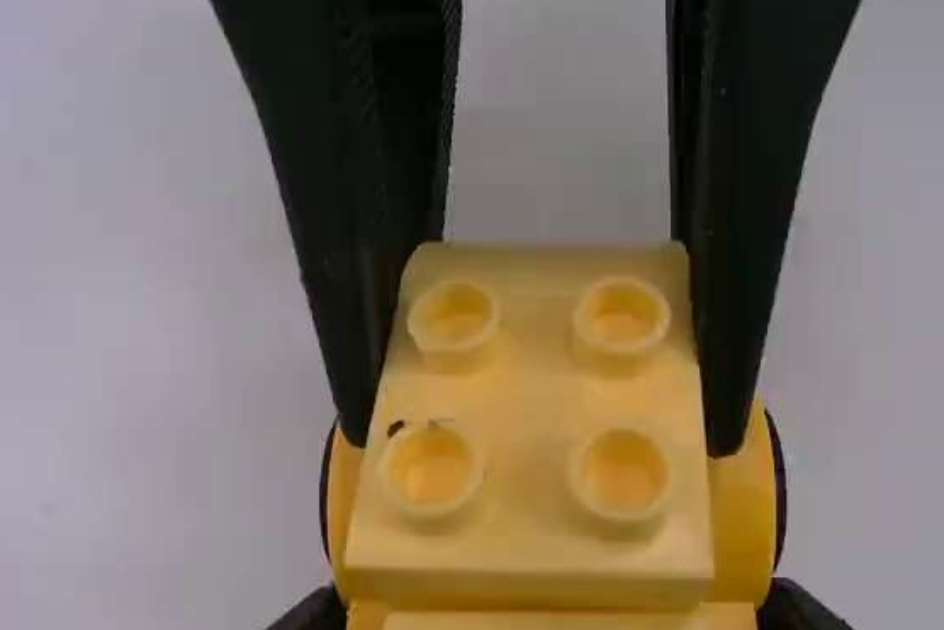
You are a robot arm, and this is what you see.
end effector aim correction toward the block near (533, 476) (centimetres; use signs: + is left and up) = [0, 4]
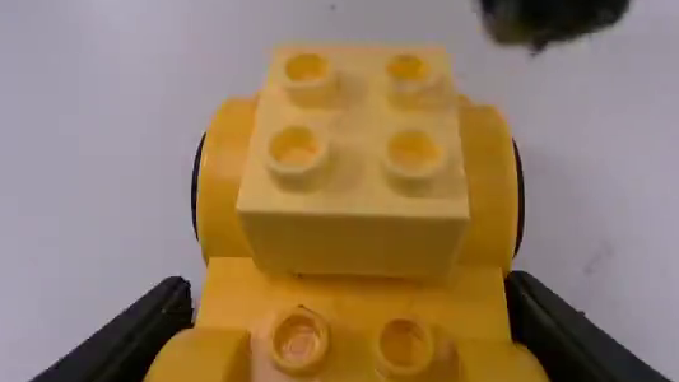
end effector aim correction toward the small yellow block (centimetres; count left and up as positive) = [0, 3]
